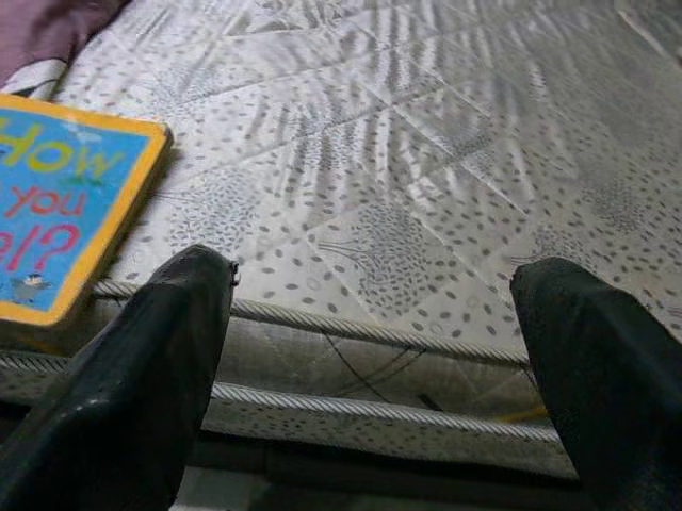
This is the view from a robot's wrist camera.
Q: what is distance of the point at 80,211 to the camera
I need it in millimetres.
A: I'd estimate 315 millimetres.
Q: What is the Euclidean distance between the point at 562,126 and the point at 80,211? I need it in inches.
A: My estimate is 20.1 inches.
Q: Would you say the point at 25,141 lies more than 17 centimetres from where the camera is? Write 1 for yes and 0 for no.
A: 1
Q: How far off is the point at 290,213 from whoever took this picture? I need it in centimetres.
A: Maybe 35.7 centimetres.
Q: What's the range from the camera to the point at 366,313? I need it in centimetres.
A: Looks like 31.5 centimetres.
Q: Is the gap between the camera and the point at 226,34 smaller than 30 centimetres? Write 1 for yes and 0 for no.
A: 0
